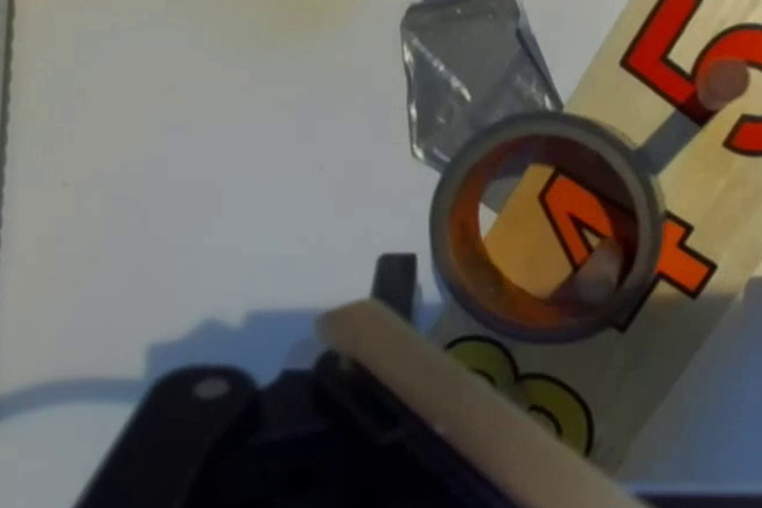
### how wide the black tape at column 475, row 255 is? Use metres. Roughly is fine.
0.05 metres.

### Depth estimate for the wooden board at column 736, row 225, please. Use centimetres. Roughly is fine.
19 centimetres.

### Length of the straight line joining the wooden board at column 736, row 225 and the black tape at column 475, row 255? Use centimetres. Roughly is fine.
6 centimetres.

